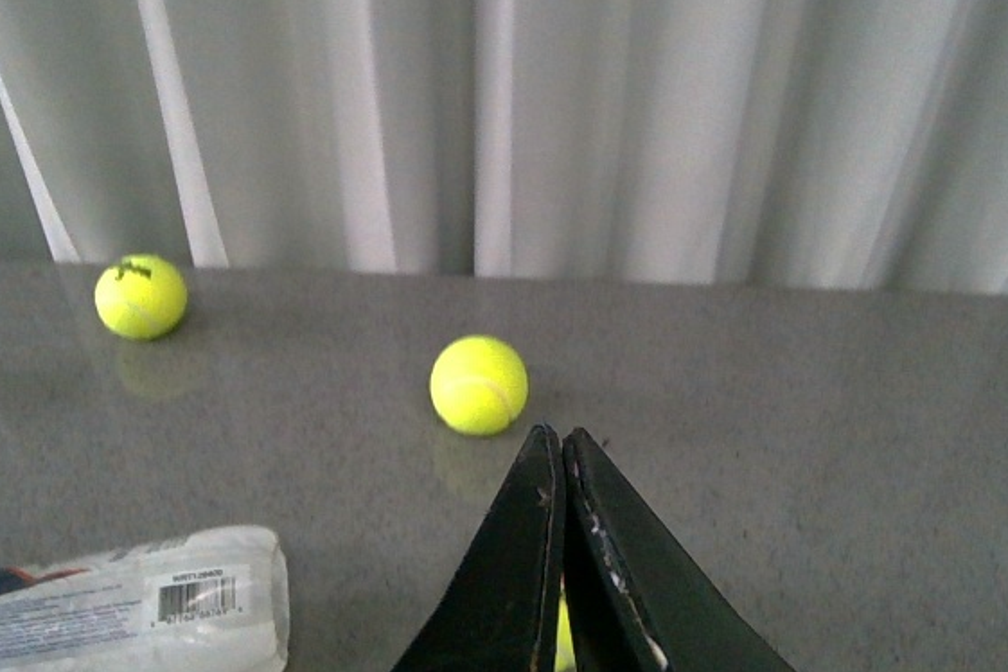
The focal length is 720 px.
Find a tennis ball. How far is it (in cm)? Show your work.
Location: (142, 293)
Endpoints: (141, 256), (141, 338)
Apparent span = 338 − 256 = 82 px
Physical span ≈ 6.8 cm
Distance from the camera = focal length × physical span / apparent span = 720 × 6.8 / 82 = 59.7 cm
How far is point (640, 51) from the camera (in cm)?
61.5
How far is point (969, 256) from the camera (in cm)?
70.1
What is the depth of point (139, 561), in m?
0.34
